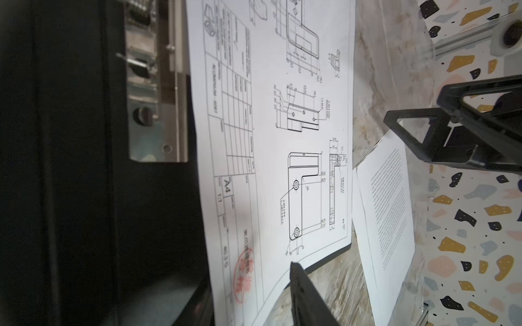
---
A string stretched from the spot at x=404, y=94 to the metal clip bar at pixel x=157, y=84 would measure 0.435 m.
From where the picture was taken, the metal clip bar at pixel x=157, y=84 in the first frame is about 0.088 m away.
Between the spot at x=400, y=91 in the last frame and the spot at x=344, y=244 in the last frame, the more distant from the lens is the spot at x=400, y=91 in the last frame.
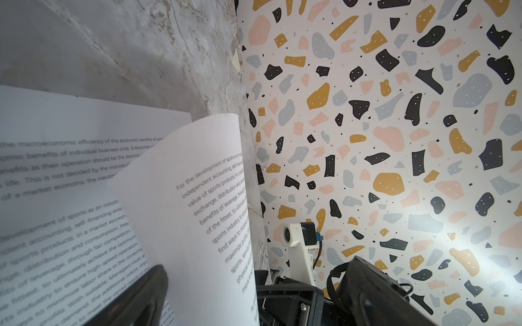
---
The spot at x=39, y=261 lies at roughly 0.104 m from the camera.
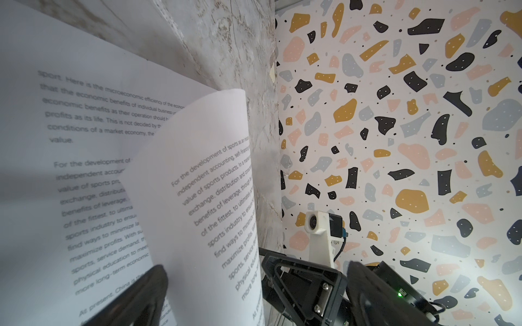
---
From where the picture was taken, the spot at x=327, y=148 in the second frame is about 0.450 m away.
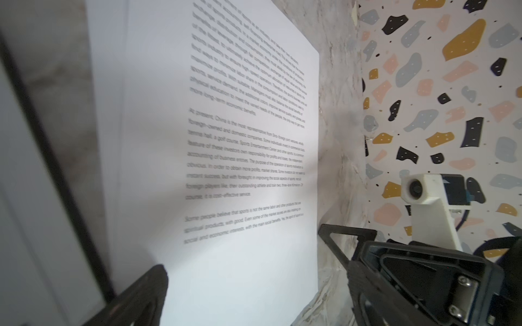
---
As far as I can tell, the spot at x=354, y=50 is 0.349 m from the camera.
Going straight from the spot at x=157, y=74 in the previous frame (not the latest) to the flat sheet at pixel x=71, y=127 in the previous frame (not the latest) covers 0.074 m.
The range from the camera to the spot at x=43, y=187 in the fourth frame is 0.070 m.
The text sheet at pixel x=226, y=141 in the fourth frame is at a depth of 0.134 m.
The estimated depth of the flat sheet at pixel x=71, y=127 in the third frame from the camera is 0.103 m.
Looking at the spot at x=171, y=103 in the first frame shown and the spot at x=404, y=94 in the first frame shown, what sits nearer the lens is the spot at x=171, y=103 in the first frame shown.
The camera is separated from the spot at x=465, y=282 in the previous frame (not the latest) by 0.410 m.
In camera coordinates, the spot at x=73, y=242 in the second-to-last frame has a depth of 0.103 m.
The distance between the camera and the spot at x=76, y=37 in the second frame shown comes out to 0.127 m.
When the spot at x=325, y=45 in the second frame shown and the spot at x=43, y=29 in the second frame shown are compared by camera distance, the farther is the spot at x=325, y=45 in the second frame shown.
